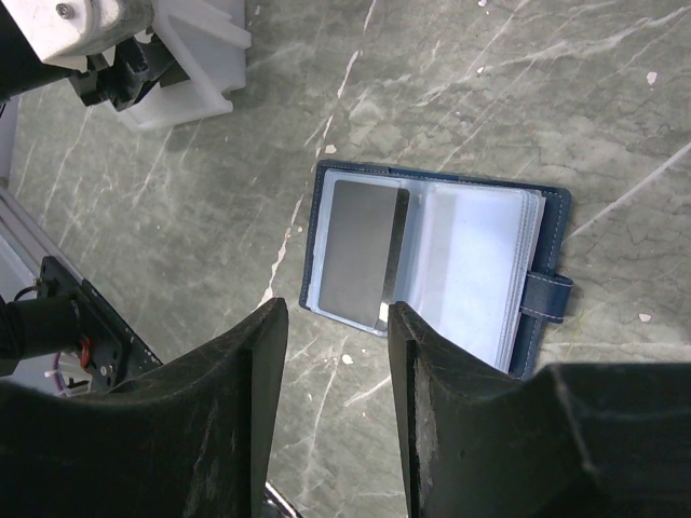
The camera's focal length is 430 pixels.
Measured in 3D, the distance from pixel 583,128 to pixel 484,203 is 0.058 m.
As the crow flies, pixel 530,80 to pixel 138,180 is 0.361 m.
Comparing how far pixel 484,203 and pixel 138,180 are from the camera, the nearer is pixel 484,203.
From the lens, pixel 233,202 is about 0.340 m away.
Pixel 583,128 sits 0.203 m from the camera.
